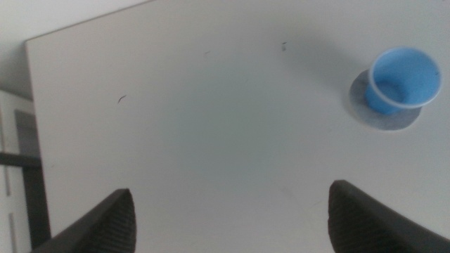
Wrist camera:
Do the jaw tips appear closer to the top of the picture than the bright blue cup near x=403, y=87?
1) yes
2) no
2)
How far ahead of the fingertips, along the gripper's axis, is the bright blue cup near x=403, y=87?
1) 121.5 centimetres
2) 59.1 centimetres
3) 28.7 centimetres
3)
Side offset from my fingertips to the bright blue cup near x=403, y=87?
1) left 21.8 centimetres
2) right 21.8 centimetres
2)
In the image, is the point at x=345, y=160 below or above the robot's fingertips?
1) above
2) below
1)
